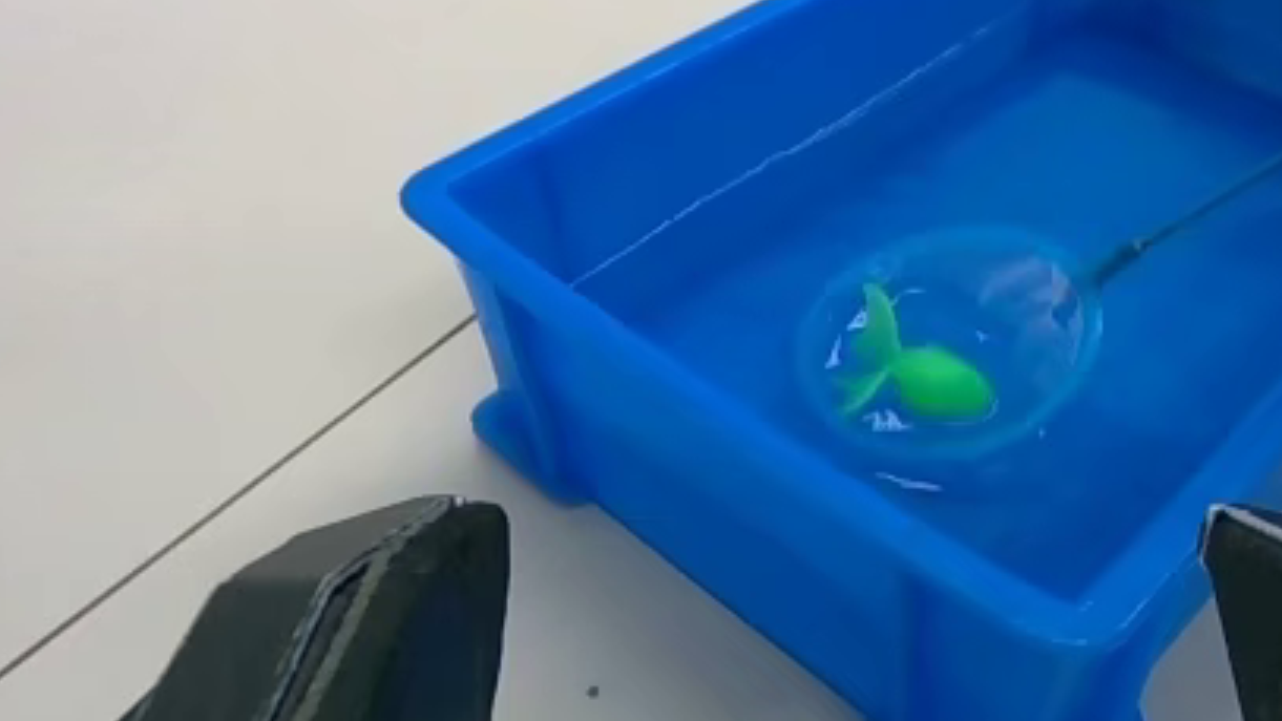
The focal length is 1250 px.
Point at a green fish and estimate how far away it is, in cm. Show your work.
Location: (940, 385)
Edges: (856, 348), (979, 372)
Apparent size = √((979 - 856)² + (372 - 348)²) = 125 px
Real size ≈ 3.0 cm
Distance = focal length · real size / apparent size = 1250 · 3.0 / 125 = 30.0 cm
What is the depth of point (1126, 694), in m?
0.218
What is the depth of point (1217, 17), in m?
0.379
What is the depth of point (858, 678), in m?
0.237
